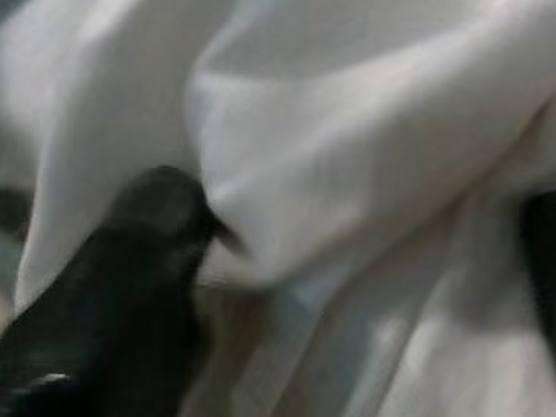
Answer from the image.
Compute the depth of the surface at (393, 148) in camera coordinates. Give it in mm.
Roughly 78 mm
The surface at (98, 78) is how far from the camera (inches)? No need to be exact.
Roughly 3 in
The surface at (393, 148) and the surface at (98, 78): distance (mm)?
Roughly 41 mm
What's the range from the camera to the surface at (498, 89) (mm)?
Roughly 77 mm
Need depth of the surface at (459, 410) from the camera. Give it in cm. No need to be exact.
Roughly 9 cm
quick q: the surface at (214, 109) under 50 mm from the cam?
No
